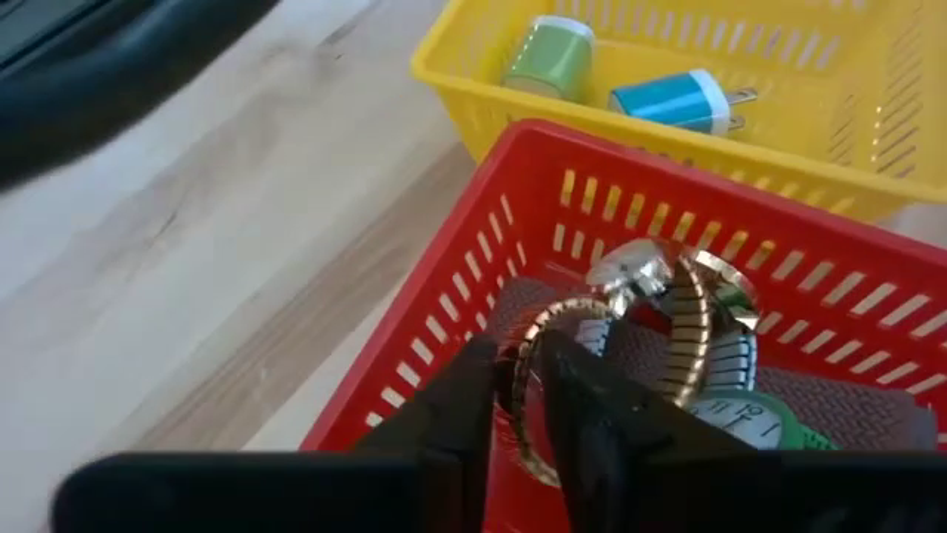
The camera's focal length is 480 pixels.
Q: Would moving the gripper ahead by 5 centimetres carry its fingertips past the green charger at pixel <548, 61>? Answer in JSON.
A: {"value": false}
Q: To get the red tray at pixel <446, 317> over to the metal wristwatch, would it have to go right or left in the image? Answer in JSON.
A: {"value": "right"}
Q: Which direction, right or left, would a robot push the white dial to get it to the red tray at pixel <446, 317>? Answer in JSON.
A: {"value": "left"}
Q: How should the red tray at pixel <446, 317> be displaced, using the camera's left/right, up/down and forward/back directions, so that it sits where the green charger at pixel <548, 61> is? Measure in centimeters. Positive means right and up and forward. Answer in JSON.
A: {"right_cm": 3.6, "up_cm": 9.3, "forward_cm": 5.0}
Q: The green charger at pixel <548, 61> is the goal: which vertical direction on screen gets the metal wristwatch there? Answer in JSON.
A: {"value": "up"}
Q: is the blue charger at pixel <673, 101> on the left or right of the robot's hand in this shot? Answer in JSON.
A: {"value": "right"}
